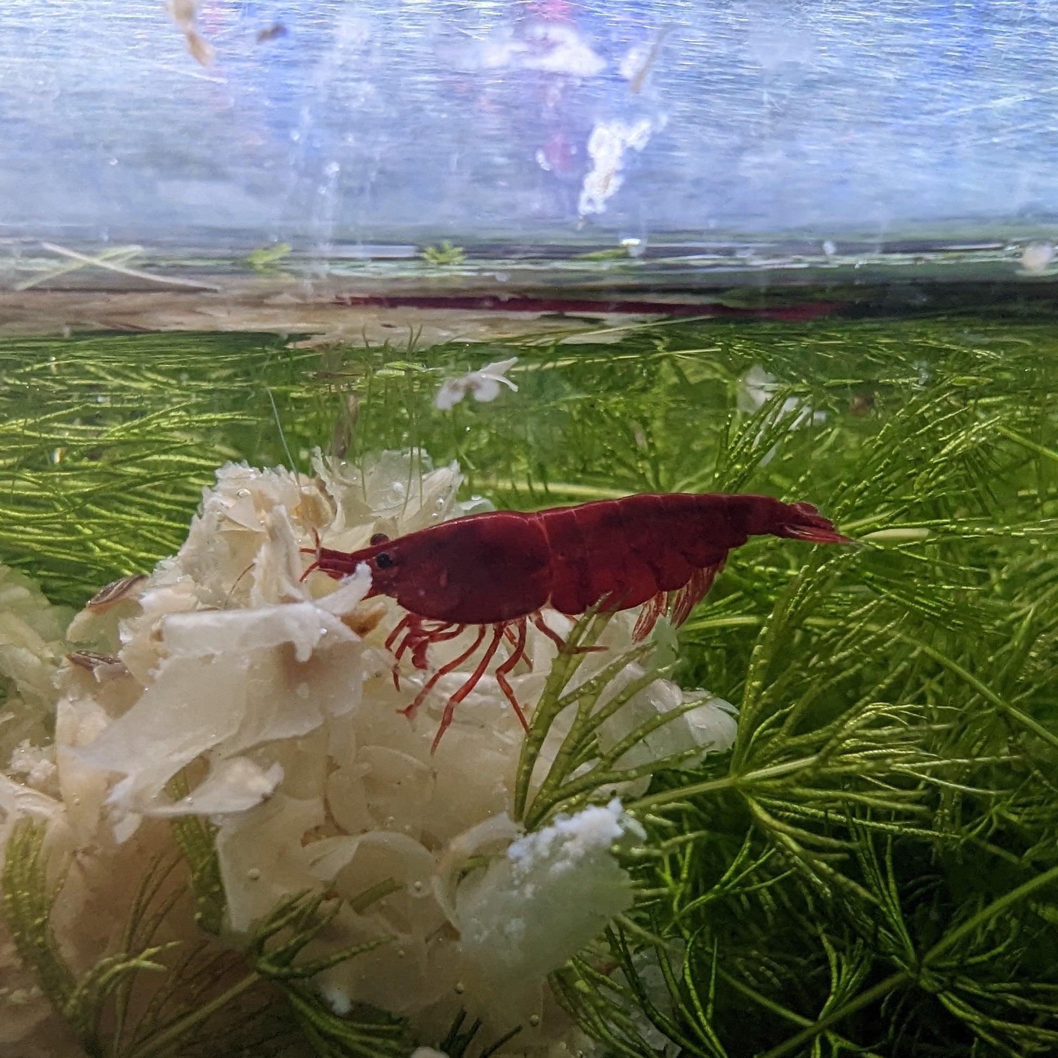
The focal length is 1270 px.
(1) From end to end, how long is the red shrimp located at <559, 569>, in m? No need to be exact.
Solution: 0.03
